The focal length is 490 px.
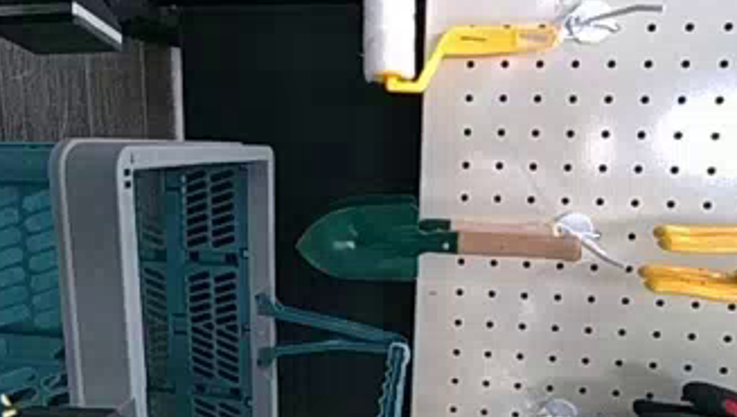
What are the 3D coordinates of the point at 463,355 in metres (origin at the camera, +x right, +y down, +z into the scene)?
(0.089, 0.138, 0.455)

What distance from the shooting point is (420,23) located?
475mm

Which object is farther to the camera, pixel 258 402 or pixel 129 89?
pixel 129 89

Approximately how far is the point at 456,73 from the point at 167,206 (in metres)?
0.28

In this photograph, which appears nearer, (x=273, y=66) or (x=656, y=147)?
(x=656, y=147)

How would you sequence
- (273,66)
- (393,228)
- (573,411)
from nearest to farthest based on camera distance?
(393,228), (573,411), (273,66)

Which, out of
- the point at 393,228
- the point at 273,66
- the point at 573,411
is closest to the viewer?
the point at 393,228

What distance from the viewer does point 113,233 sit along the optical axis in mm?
201

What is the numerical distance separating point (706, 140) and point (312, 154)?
0.36m

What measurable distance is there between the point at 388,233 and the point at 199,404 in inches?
8.93

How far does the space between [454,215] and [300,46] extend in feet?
0.77

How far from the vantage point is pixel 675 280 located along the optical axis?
0.36m

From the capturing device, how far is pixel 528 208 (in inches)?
17.58

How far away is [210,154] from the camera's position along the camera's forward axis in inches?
10.90

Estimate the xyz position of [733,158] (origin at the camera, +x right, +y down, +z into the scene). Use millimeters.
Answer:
(312, -42, 423)

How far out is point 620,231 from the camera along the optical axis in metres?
0.44

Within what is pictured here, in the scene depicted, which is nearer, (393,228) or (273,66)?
(393,228)

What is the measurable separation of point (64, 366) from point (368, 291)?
1.070 feet

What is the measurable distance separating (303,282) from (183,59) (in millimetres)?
275

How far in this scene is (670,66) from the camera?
42.3 cm

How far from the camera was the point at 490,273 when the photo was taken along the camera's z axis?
1.481 feet

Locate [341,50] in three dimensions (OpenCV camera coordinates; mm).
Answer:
(-28, -160, 503)

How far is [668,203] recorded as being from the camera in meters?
0.44
